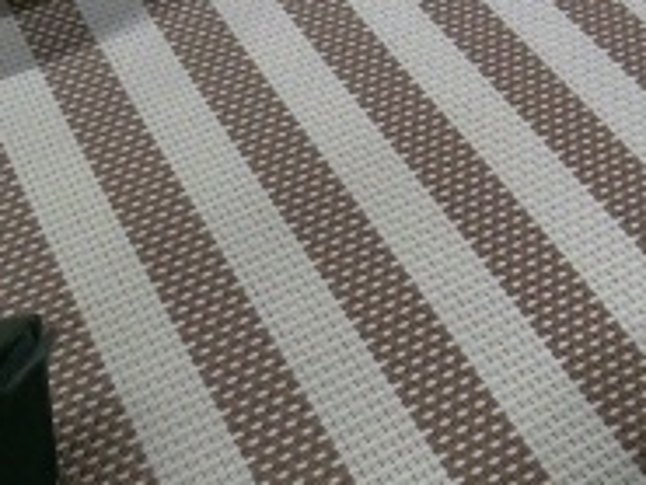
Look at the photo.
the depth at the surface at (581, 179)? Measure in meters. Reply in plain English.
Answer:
In this image, the depth of the surface at (581, 179) is roughly 0.125 m.
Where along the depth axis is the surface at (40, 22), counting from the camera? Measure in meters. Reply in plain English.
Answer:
By my estimate, the surface at (40, 22) is 0.144 m from the camera.
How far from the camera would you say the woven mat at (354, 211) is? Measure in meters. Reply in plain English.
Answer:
Along the camera's viewing axis, the woven mat at (354, 211) is 0.121 m out.
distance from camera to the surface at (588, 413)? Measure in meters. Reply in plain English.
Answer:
The distance between the lens and the surface at (588, 413) is 0.102 m.
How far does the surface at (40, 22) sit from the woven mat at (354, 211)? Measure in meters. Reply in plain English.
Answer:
The distance from the woven mat at (354, 211) to the surface at (40, 22) is 0.072 m.
